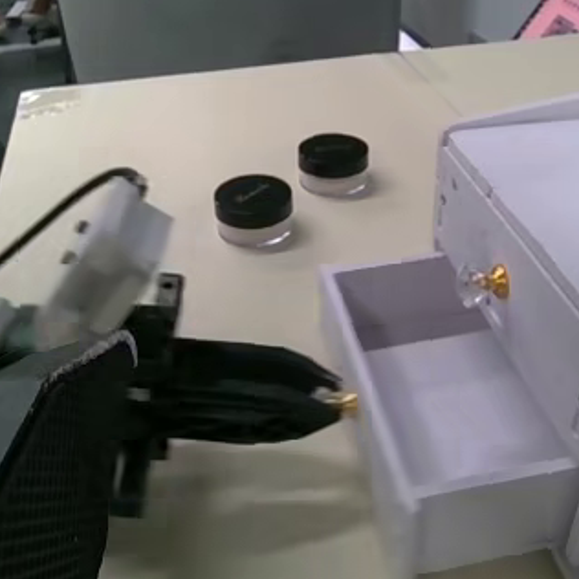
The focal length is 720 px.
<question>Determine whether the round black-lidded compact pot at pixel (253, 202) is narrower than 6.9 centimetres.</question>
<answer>Yes.</answer>
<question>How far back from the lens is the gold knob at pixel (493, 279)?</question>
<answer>About 29.6 centimetres.</answer>
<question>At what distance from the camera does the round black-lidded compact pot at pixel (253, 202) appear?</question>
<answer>About 48.7 centimetres.</answer>
